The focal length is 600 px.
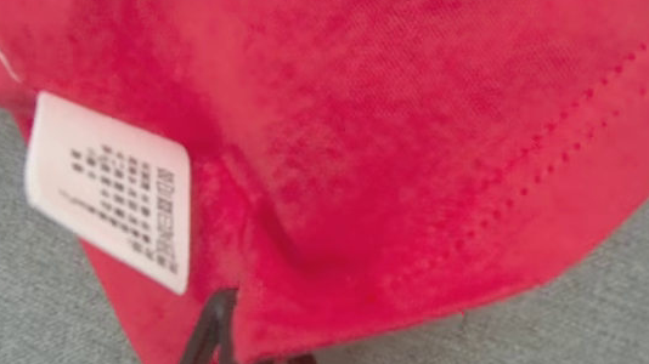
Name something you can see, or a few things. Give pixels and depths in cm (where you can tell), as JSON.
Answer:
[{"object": "label", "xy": [109, 189], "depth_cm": 8.8}, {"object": "red hem", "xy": [523, 172]}]

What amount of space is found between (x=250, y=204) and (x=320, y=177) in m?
0.013

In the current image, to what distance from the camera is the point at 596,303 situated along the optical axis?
0.106 metres

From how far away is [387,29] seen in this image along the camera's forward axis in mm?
88

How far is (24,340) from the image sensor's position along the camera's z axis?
11.2 cm

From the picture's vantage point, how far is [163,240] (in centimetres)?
9.3

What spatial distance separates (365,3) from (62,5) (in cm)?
4.3

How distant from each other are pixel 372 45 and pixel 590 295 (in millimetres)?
58

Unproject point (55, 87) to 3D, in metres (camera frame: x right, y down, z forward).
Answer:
(-0.041, -0.015, 0.090)

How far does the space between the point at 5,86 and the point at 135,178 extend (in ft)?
0.084

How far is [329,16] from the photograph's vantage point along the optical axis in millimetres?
87

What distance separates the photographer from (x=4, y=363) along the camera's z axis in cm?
11.2

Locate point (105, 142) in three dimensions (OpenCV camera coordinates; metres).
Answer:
(-0.034, -0.006, 0.090)

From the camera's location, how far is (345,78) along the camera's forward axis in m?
0.090

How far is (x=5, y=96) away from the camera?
93mm
